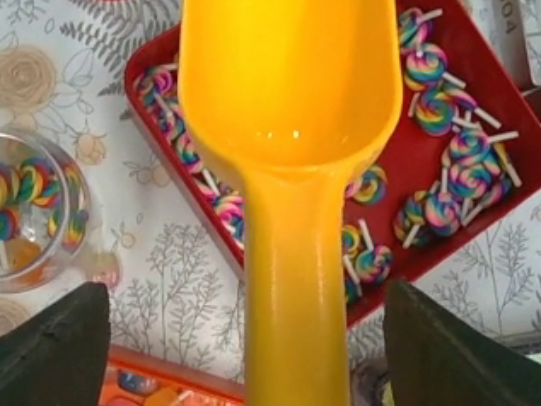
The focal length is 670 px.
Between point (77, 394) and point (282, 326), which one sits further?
point (282, 326)

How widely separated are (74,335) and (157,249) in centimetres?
27.4

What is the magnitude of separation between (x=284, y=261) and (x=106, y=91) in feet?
0.919

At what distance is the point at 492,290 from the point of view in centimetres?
42.7

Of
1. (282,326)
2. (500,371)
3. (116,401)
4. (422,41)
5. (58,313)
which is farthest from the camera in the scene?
(422,41)

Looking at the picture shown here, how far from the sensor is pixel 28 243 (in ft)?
1.213

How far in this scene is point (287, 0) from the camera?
209 mm

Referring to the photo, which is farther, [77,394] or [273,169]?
[273,169]

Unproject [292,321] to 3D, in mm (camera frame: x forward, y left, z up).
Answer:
(142, -5, -25)

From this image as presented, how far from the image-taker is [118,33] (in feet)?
1.315

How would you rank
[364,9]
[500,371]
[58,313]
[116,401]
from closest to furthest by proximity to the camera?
1. [500,371]
2. [58,313]
3. [364,9]
4. [116,401]

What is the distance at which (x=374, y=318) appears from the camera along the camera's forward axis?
410 mm

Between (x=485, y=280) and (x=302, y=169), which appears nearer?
(x=302, y=169)

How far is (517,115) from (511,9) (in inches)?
2.39

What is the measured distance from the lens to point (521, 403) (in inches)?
3.24

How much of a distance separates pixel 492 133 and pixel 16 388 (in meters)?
0.380

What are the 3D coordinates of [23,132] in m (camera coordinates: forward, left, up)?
(0.385, 0.143, 0.041)

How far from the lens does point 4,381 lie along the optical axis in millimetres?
89

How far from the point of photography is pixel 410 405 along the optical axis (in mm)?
125

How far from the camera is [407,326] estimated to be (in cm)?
12.8

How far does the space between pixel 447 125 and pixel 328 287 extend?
29.0 cm

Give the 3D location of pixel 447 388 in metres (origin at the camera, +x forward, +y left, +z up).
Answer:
(0.102, -0.027, -0.028)

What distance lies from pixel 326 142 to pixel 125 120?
0.243 m
